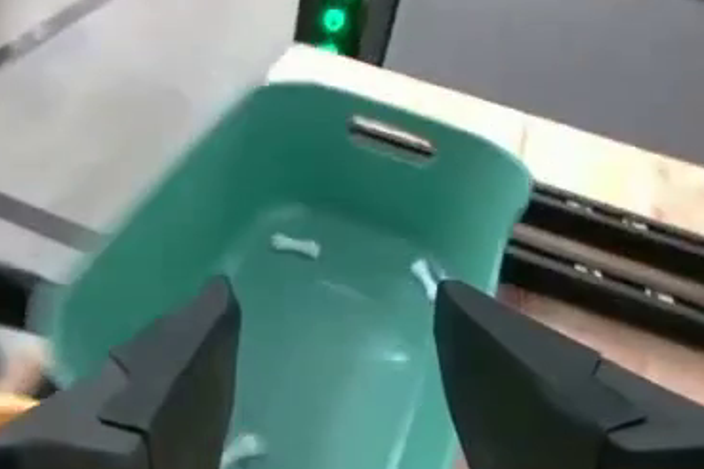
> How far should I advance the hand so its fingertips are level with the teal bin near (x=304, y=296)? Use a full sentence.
The gripper's remaining advance to be level with the teal bin near (x=304, y=296) is 0.177m.
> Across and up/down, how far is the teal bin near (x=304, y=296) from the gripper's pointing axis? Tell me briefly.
Shift 0.003m to the left and 0.092m down.
